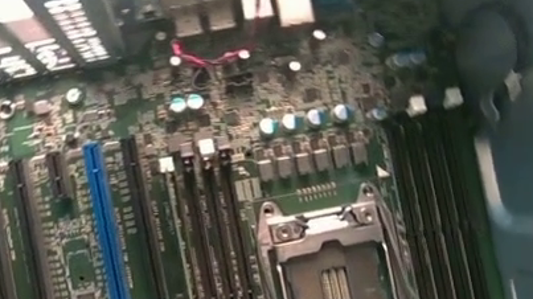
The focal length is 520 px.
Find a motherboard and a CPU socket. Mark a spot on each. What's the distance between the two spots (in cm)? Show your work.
Motherboard: pixel (135, 226), depth: about 28.7 cm
CPU socket: pixel (337, 297), depth: about 28.6 cm
Offset across the image: about 11.8 cm
Depth offset = 28.7 - 28.6 = 0.1 cm
Total distance = sqrt(offset across the image^2 + depth offset^2) = sqrt(11.8^2 + 0.1^2) = 11.8 cm
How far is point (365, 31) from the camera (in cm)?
29.5
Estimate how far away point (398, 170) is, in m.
0.290
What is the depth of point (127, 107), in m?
0.292
